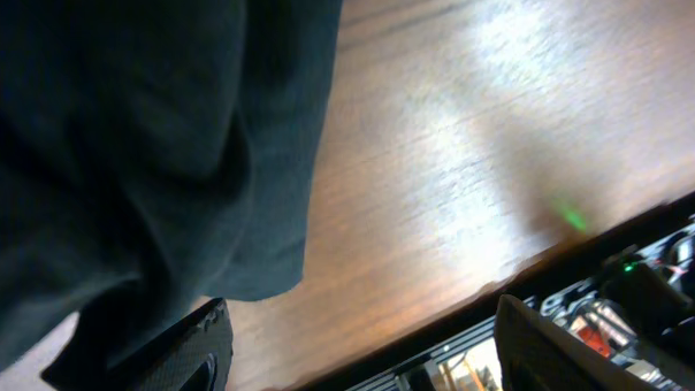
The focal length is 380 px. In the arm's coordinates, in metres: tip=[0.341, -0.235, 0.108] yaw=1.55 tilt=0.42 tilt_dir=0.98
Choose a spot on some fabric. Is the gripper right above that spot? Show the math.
Fabric: at (163, 70)
Where the gripper would land: (291, 137)
Error right in the picture ≈ -0.040 m
Error up in the picture ≈ 0.036 m
Picture right, in the arm's axes = (cos(yaw), sin(yaw)) = (cos(1.55), sin(1.55)) = (0.021, 1.000)
Picture up, in the arm's axes = (-sin(yaw), cos(yaw)) = (-1.000, 0.021)
Move = error right × picture right + error up × picture up = -0.040 × (0.021, 1.000) + 0.036 × (-1.000, 0.021) = (-0.037, -0.039) m
Target = tip + move = (0.341, -0.235) + (-0.037, -0.039) = (0.304, -0.274) m
Length of the move = √((-0.037)² + (-0.039)²) = 0.054 m
Lined up (within 0.02 m)? 0.054 ≥ 0.02, so no
